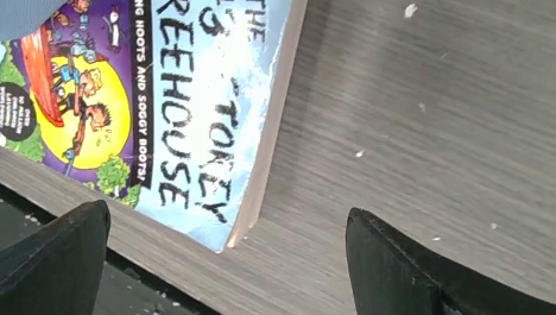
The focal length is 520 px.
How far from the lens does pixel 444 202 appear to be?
0.723 ft

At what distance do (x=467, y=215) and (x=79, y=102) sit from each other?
0.603ft

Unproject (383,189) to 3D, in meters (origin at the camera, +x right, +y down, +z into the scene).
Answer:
(0.045, 0.014, 0.228)

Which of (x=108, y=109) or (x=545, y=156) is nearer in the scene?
(x=545, y=156)

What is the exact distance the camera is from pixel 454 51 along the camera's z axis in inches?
7.75

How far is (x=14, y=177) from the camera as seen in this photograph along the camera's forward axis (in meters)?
0.315

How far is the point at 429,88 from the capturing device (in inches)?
8.08

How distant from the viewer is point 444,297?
0.279 ft

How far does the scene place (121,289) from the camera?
31.7 cm

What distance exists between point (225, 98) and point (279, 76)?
24 mm

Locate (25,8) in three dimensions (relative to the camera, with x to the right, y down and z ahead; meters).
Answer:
(-0.101, -0.059, 0.196)

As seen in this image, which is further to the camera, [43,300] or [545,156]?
[545,156]

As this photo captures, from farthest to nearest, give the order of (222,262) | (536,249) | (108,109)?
(222,262) > (108,109) > (536,249)

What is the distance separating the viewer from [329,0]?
0.673ft

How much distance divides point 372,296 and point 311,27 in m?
0.124

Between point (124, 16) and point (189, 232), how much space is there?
0.101m

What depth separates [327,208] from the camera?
24.2 centimetres

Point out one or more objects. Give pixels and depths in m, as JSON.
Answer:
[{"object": "book", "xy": [166, 89], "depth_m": 0.223}]
